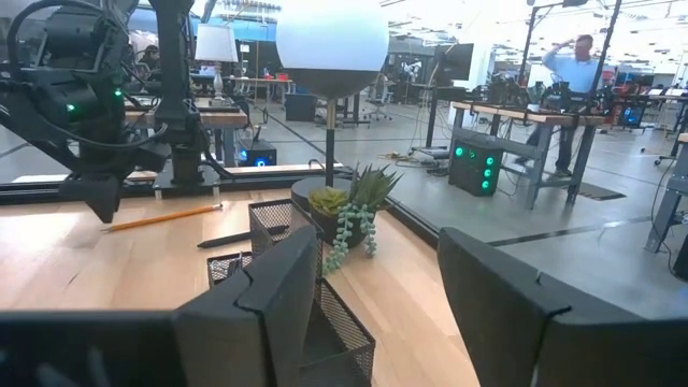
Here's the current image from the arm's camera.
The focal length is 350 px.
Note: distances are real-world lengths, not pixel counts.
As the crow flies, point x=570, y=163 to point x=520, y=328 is 406 centimetres.
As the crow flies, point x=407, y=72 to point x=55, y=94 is 476 centimetres.
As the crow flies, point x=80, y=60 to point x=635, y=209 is 409 centimetres.
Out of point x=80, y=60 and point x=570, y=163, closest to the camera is point x=80, y=60.
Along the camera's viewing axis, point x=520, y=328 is 7 centimetres out.
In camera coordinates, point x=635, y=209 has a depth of 318 centimetres.
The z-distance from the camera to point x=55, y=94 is 37 centimetres.
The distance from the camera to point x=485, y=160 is 327 centimetres.
